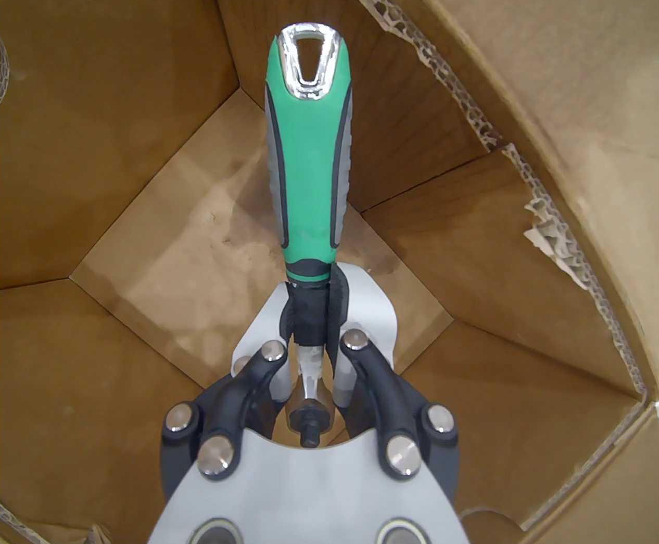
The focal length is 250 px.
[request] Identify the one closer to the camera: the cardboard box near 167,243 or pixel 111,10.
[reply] pixel 111,10
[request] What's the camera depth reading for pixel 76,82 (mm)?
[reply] 95 mm
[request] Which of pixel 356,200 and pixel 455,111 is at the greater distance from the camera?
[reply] pixel 356,200
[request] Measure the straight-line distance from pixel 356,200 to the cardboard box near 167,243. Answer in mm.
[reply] 165 mm
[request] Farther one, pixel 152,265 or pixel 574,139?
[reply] pixel 152,265
